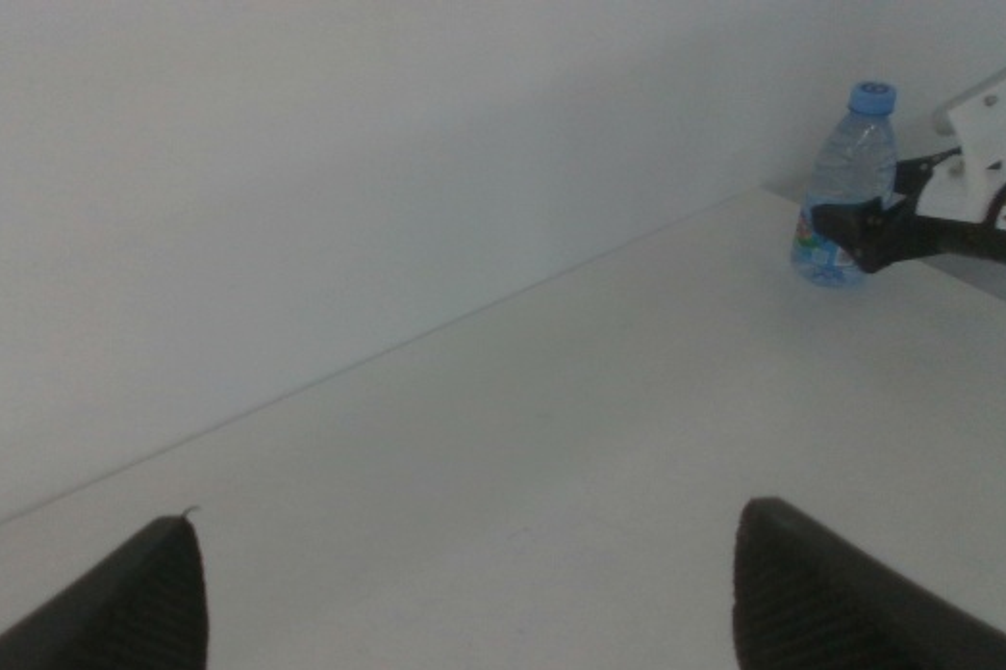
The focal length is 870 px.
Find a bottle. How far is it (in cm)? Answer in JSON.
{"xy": [855, 166], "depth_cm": 65.9}
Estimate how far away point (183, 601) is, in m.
0.109
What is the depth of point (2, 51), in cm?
44.6
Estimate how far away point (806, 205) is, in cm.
70.7
